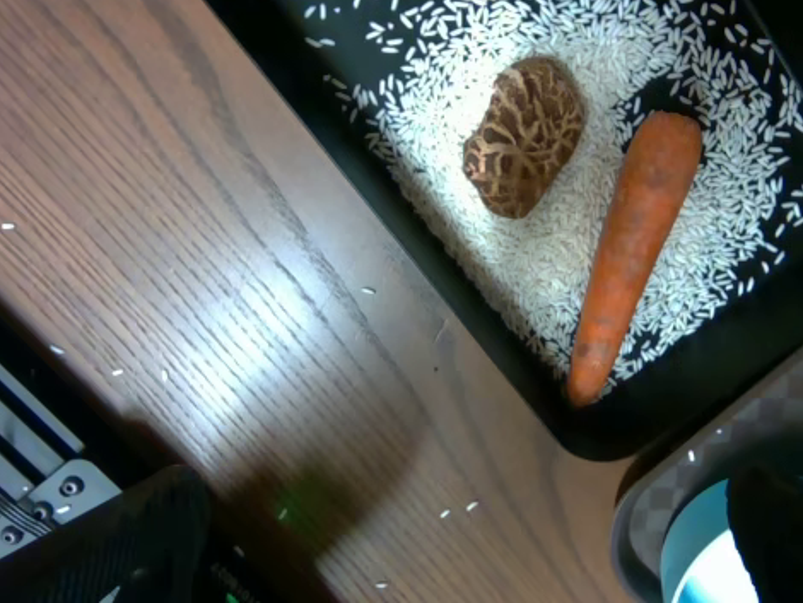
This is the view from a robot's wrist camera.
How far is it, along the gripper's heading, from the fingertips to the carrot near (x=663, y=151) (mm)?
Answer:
about 148 millimeters
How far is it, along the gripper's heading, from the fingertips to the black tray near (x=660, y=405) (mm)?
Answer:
about 133 millimeters
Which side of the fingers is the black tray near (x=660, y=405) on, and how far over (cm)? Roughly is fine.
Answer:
right: 9 centimeters
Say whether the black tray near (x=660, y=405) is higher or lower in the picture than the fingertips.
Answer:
higher
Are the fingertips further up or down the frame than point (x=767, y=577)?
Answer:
up
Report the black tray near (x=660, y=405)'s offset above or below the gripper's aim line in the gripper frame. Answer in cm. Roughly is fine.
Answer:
down: 8 centimeters
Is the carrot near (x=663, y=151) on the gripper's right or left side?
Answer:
right
